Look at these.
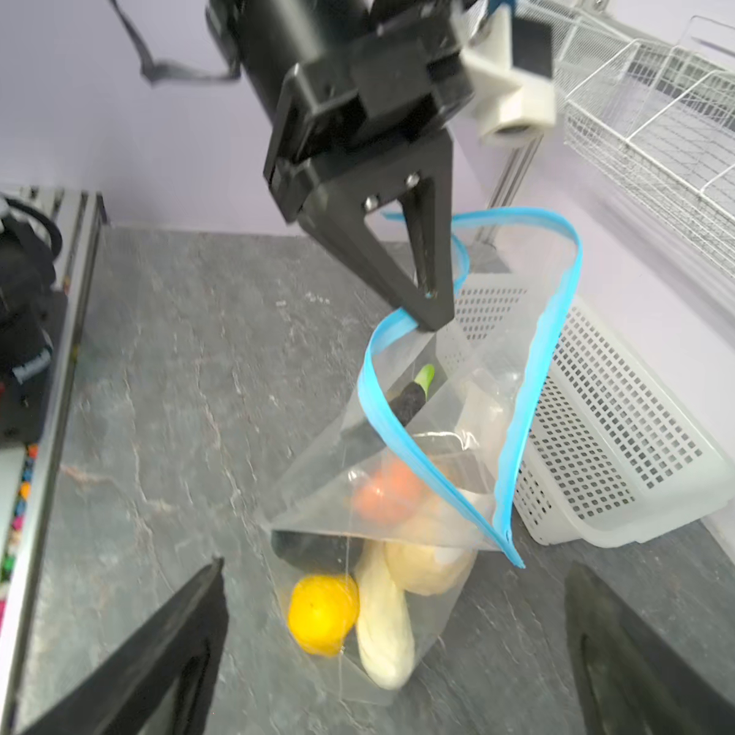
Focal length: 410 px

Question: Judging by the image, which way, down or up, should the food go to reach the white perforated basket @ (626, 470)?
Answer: up

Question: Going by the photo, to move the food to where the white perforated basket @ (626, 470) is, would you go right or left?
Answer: right

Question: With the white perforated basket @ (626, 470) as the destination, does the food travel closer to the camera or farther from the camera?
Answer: farther

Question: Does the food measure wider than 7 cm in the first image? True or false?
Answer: false

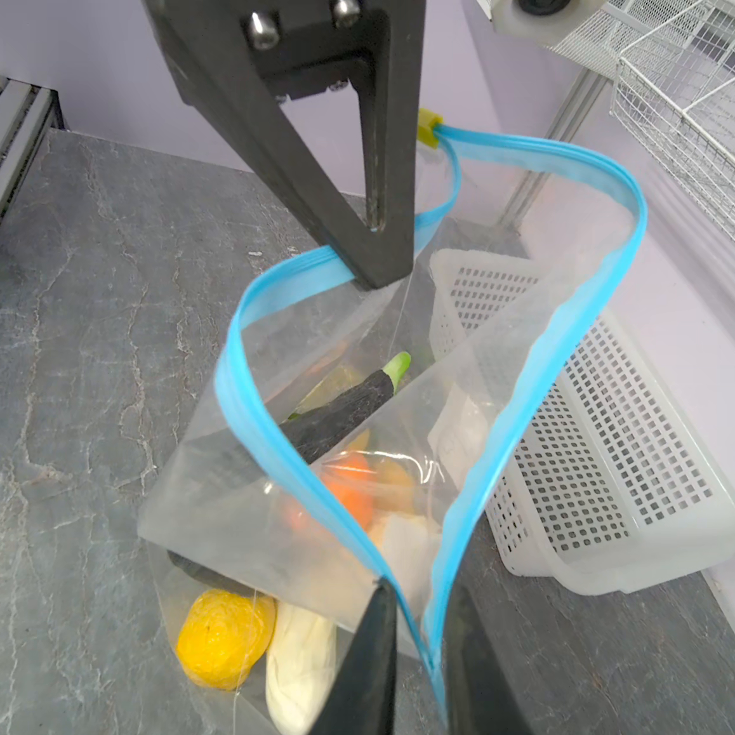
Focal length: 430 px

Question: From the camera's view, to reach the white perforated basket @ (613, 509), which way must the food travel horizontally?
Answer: right

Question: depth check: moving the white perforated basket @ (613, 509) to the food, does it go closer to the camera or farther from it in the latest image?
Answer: closer

